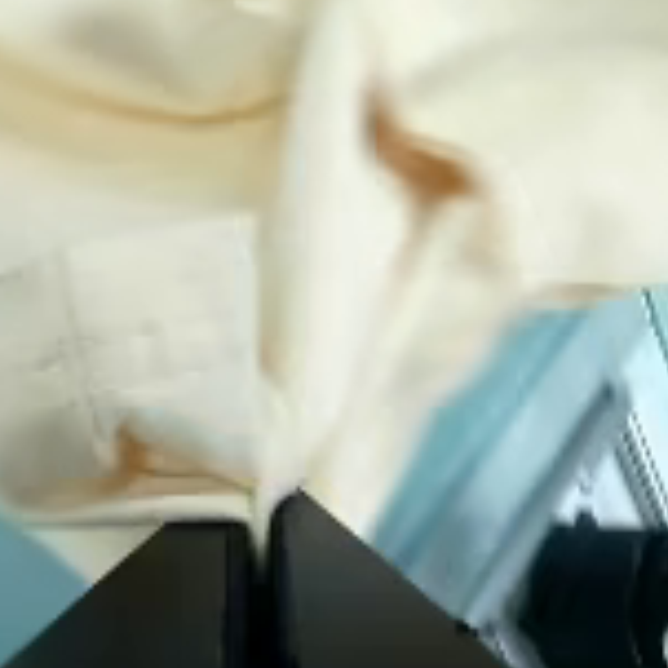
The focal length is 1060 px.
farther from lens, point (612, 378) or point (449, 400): Point (612, 378).
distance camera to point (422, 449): 63.5 cm.
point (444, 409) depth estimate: 65.4 cm.
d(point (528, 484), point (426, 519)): 11.3 cm.
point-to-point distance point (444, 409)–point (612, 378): 21.2 cm.
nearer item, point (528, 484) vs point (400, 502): Point (400, 502).
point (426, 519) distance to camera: 63.3 cm.
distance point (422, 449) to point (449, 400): 4.0 cm.
